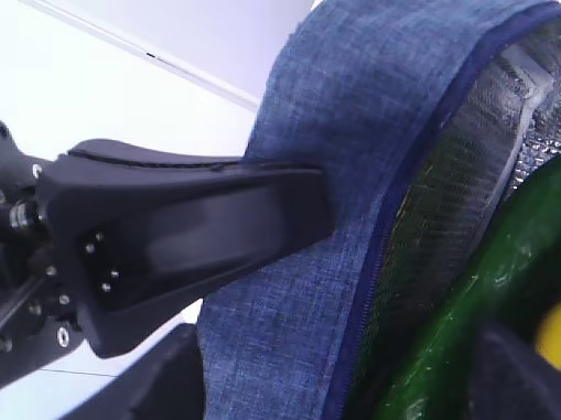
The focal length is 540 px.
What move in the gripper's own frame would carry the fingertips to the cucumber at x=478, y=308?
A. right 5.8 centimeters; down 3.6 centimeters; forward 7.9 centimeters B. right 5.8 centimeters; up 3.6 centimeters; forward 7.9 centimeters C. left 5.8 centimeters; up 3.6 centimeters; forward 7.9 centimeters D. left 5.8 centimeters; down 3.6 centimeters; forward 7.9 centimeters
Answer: A. right 5.8 centimeters; down 3.6 centimeters; forward 7.9 centimeters
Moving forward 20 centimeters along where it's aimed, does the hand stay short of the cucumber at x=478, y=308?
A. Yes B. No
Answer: B. No
